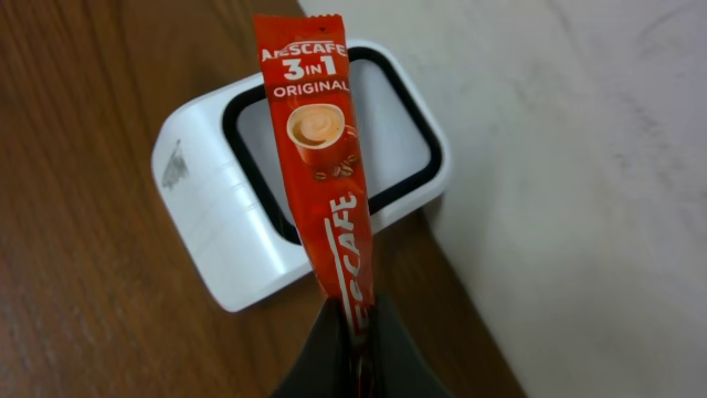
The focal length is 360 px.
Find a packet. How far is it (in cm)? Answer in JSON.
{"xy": [303, 54], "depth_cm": 11.4}
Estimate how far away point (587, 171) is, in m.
0.167
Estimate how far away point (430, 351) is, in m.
0.228
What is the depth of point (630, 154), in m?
0.153
